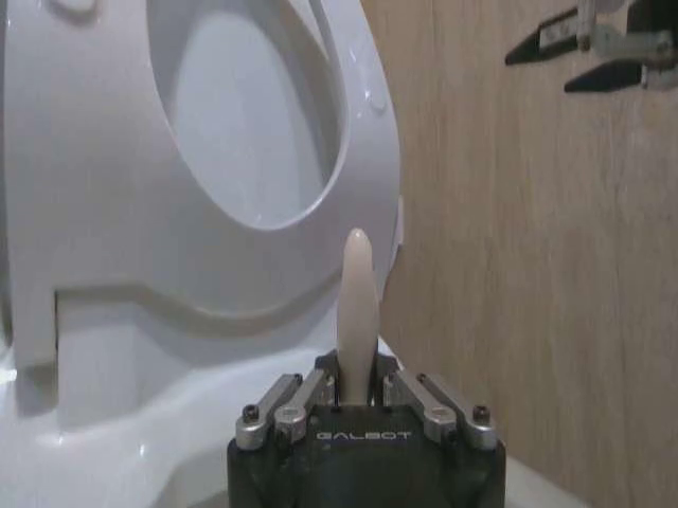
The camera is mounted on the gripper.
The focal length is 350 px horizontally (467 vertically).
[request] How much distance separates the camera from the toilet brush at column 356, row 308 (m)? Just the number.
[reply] 0.168
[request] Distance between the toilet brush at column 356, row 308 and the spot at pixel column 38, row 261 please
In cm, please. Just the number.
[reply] 23.3
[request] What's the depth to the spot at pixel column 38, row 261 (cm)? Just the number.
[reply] 24.1
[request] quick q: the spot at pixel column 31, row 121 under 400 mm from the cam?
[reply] Yep.
